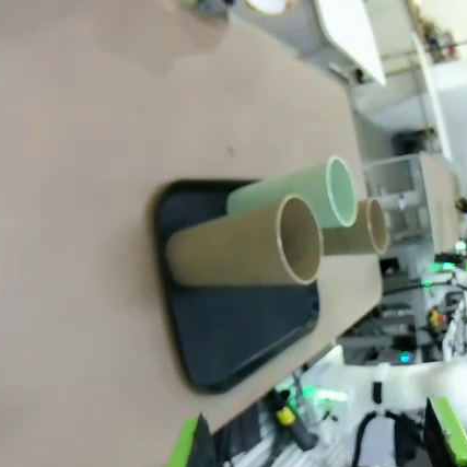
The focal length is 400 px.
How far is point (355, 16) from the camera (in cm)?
129.3
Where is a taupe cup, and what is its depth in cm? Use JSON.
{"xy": [269, 245], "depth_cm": 34.8}
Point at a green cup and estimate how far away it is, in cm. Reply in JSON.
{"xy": [323, 185], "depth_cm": 44.9}
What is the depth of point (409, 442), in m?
2.528
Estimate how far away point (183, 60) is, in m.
0.480
